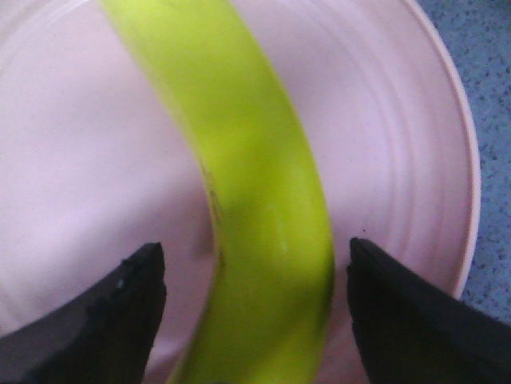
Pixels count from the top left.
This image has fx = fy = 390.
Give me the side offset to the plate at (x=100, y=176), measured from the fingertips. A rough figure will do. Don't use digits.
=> Left by six centimetres
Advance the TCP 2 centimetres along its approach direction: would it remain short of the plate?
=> Yep
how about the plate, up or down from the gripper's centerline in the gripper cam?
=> Up
